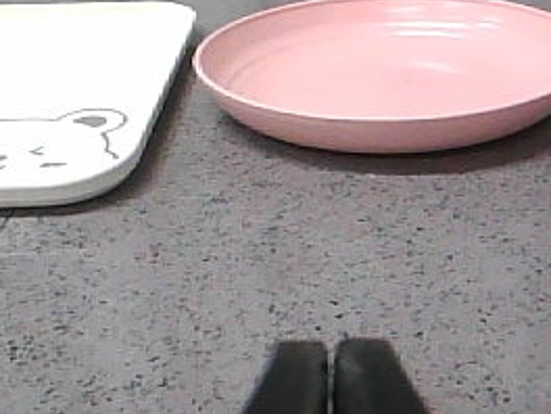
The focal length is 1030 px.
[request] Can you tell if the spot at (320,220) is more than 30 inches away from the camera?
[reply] No
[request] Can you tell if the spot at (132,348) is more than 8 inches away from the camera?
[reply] Yes
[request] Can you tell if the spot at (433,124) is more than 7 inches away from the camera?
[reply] Yes
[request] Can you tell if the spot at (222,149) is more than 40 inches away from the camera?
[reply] No
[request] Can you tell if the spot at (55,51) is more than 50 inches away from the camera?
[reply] No
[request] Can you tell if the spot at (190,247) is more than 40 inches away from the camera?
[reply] No
